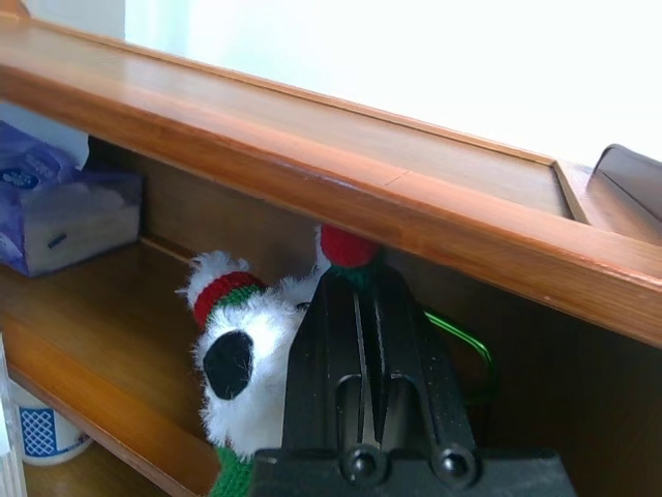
Q1. In terms of distance to the camera, which is greater: the spot at (472, 200) or the purple box near (62, 207)?
A1. the purple box near (62, 207)

Q2. In terms of distance to the camera, which is greater: the spot at (28, 433) or the spot at (615, 318)?
A2. the spot at (28, 433)

Q3. In terms of distance to the camera, which is greater: the spot at (386, 350) or the spot at (43, 188)?
A3. the spot at (43, 188)

Q4. In terms of distance to the camera, which is greater: the spot at (42, 450) or the spot at (527, 282)?
A4. the spot at (42, 450)

Q5. If you stretched a string from the spot at (42, 450) straight to the purple box near (62, 207), how long would it be?
A5. 20.6 cm

Q6. Estimate the distance that separates the spot at (386, 350) and the spot at (615, 318).
A6. 4.2 cm

